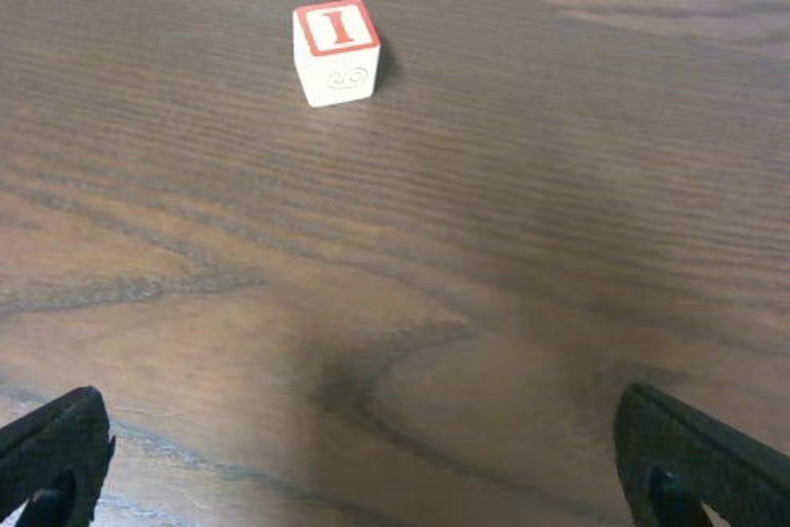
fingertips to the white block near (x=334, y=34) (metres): 0.164
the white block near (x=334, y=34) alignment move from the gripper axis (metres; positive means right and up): [-0.008, 0.057]
